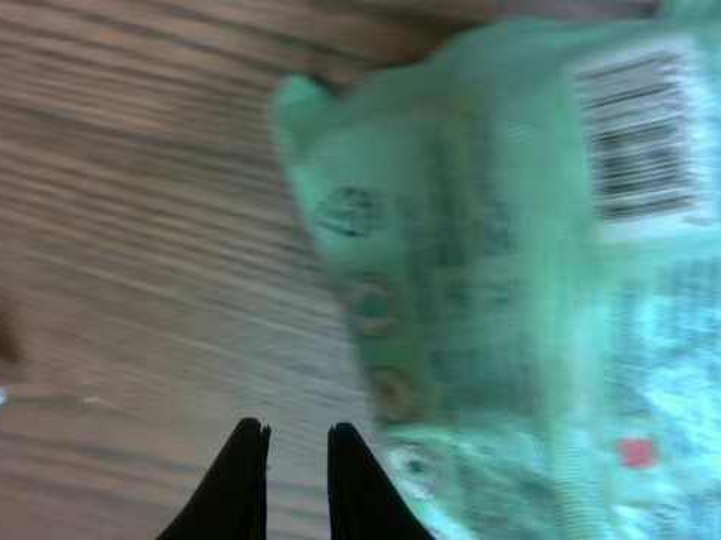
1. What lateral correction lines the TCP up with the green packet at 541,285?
right 0.040 m
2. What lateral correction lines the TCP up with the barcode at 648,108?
right 0.051 m
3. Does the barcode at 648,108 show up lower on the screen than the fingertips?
no
